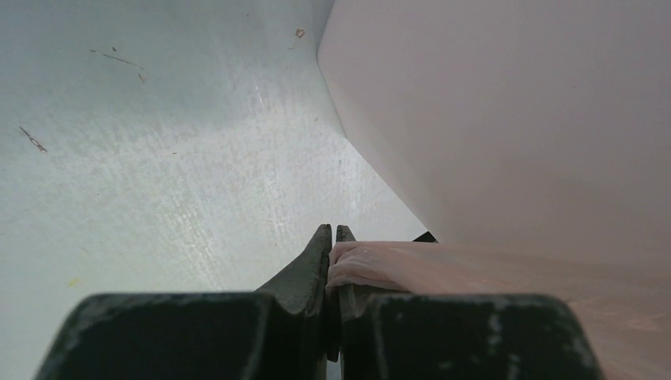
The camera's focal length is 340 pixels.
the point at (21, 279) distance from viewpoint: 0.139m
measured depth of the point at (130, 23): 0.108m
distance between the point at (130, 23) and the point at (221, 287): 0.163m
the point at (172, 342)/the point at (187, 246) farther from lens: the point at (187, 246)
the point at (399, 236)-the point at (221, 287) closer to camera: the point at (221, 287)
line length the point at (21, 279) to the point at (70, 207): 0.039m
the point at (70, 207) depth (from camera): 0.133m
